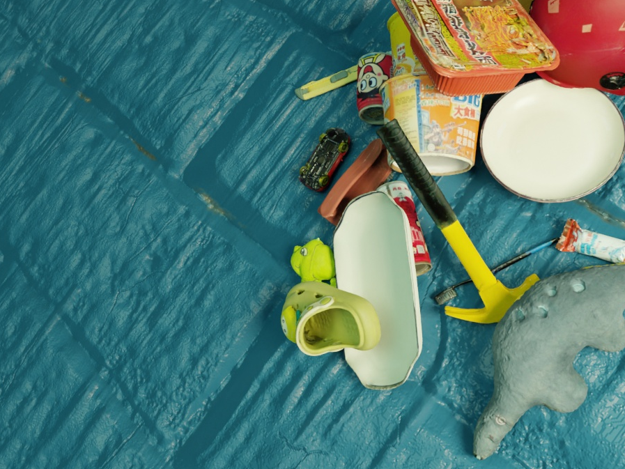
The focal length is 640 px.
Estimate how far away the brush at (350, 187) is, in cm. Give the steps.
Opposite edges: (385, 150), (323, 217)
Actual size parallel to the image plane: about 13.7 cm
Size in pixels = sqrt((385 - 323)^2 + (217 - 150)^2) = 91 px
Distance = focal length * actual size / size in pixels = 640 * 13.7 / 91 = 96.4 cm
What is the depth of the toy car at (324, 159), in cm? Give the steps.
Opposite edges: (343, 129), (308, 188)
Actual size parallel to the image plane: about 10.7 cm
Size in pixels = sqrt((343 - 308)^2 + (188 - 129)^2) = 69 px
Distance = focal length * actual size / size in pixels = 640 * 10.7 / 69 = 99.2 cm
